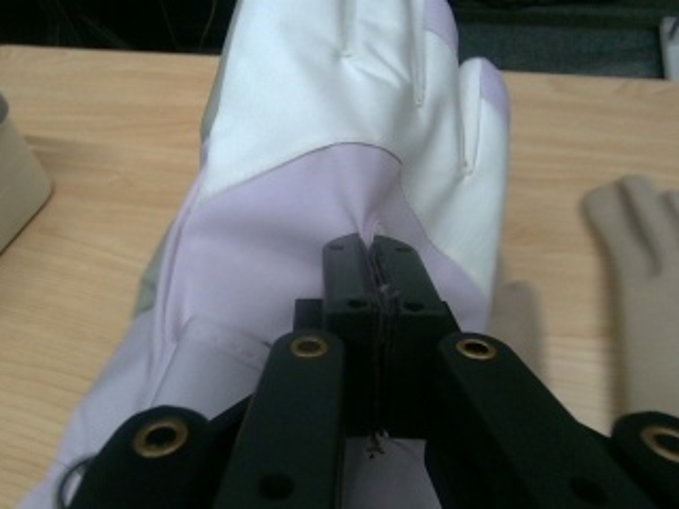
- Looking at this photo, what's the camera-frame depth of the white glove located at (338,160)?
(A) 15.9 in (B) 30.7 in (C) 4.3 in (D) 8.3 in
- C
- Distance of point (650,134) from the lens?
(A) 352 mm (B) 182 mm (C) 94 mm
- A
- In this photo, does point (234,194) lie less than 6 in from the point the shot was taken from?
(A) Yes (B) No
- A
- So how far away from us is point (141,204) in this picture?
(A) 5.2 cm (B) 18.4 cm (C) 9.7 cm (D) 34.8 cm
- D
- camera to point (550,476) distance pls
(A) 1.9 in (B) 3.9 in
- A
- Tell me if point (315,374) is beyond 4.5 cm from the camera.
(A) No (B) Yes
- B
